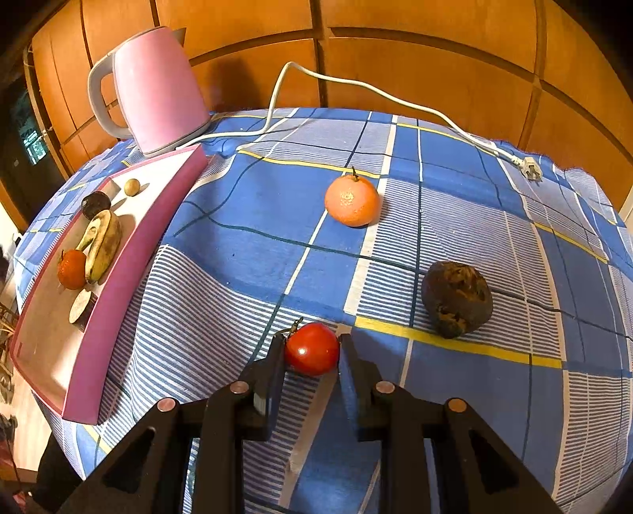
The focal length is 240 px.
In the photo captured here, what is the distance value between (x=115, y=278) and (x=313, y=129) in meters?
0.305

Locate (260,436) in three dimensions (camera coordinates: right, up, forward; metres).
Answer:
(-0.017, -0.053, 0.066)

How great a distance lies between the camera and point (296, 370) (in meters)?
0.112

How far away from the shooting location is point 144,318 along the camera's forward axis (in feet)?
0.396

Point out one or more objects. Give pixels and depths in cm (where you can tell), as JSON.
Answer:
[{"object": "red tomato", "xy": [313, 353], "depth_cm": 10.6}, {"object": "dark wrinkled fruit", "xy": [457, 299], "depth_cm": 11.2}, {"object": "orange mandarin", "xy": [351, 200], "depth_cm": 16.1}, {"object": "tray", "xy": [119, 289], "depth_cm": 13.1}, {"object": "plug", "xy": [530, 168]}]

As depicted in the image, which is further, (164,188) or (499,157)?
(499,157)

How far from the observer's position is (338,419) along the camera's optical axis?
0.102m

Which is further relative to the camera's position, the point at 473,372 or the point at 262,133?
the point at 262,133

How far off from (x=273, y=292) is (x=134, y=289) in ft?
0.358

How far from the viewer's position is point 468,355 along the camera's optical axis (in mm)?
115

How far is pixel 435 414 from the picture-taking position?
6.5 centimetres

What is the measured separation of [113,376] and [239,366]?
0.096 m

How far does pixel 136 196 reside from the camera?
24.4 cm

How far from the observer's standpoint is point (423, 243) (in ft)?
0.547

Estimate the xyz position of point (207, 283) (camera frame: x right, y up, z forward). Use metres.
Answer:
(-0.066, -0.005, 0.146)

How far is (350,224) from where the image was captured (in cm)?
17.4

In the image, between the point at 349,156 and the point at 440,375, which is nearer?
the point at 440,375

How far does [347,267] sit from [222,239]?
0.097m
